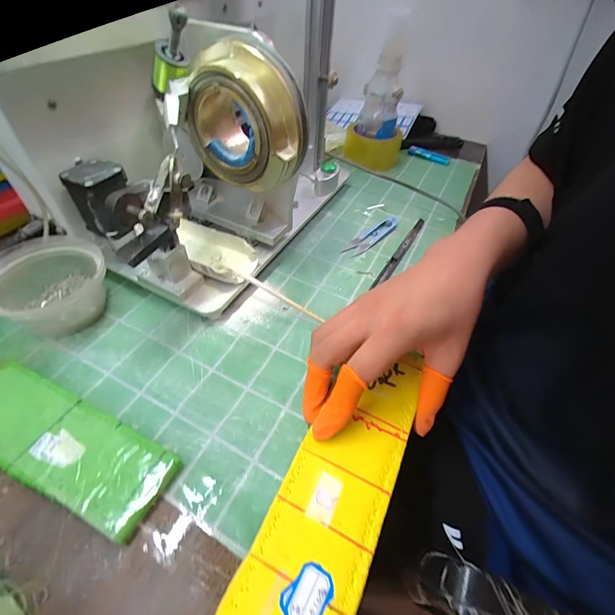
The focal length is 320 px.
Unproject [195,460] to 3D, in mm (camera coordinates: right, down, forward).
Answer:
(-84, 114, 242)

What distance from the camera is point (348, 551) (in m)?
0.192

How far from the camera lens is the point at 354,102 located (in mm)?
696

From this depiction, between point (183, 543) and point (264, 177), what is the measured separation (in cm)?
28.5

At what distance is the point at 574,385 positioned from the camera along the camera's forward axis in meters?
0.233

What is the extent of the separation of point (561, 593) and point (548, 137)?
412mm

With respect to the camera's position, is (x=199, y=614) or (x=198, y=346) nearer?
(x=199, y=614)

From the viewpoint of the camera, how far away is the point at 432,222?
47.2 centimetres

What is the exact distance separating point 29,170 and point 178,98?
155 mm

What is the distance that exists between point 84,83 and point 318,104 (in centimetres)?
27.3

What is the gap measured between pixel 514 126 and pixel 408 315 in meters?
0.682

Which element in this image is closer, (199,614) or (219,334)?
(199,614)

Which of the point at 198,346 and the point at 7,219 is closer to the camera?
the point at 198,346

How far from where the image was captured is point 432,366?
248mm

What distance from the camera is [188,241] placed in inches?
14.56

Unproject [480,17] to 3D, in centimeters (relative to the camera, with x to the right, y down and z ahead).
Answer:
(27.5, -46.2, 51.6)

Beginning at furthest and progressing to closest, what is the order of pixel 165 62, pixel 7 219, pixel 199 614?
pixel 7 219 → pixel 165 62 → pixel 199 614

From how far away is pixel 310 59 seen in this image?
39.9cm

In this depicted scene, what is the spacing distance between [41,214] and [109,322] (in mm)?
129

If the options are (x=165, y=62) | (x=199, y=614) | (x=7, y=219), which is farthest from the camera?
(x=7, y=219)

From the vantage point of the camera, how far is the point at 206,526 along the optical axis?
0.216 m

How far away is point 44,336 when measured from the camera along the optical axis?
30.4cm

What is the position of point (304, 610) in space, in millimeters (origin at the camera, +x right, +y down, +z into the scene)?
(-2, 162, 174)
